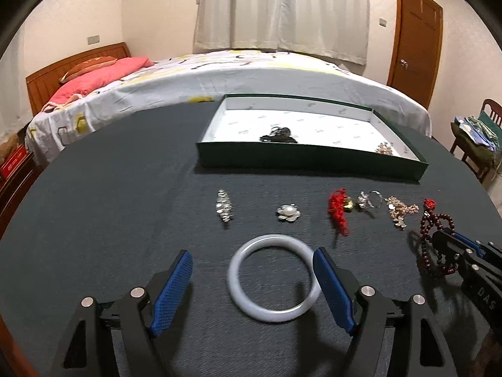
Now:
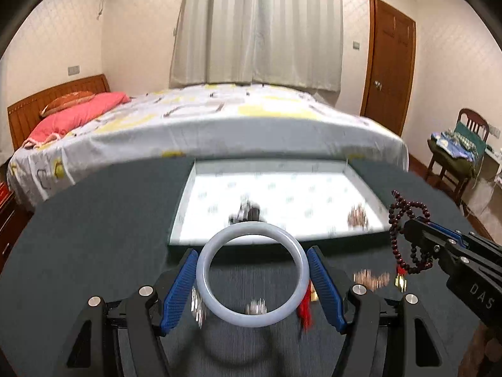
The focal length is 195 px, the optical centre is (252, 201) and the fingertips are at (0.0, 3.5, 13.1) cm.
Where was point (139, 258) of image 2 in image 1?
[166, 171]
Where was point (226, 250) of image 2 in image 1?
[257, 161]
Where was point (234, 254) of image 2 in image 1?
[265, 166]
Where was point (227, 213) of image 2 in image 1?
[258, 135]
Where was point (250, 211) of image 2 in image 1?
[281, 132]
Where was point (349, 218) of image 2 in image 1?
[376, 150]
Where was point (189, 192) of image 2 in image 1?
[219, 120]
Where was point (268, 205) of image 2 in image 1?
[298, 132]
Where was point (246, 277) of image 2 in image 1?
[277, 184]
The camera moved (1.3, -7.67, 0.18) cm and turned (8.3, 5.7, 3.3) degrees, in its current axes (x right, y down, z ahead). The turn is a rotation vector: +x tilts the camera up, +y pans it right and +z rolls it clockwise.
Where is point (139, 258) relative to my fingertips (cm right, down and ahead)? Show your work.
In image 1: (166, 171)
Lens distortion: too large to triangulate
Estimated depth ≈ 22.2 cm
Right of the camera ≈ -15.3 cm
Down from the camera ≈ 7.6 cm
Offset = (right, down, depth) - fingertips = (-15.3, 7.6, 22.2) - (0.0, 3.5, 13.1) = (-15.3, 4.1, 9.1) cm
Would closing now pinch that exact spot? no
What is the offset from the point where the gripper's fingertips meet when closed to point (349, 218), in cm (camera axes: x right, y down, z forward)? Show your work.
In image 1: (376, 150)
Lens distortion: too large to triangulate
Estimated depth ≈ 28.4 cm
Right of the camera ≈ 15.5 cm
Down from the camera ≈ 2.6 cm
Offset = (right, down, depth) - fingertips = (15.5, 2.6, 28.4) - (0.0, 3.5, 13.1) = (15.5, -0.9, 15.3) cm
Would closing now pinch that exact spot? no
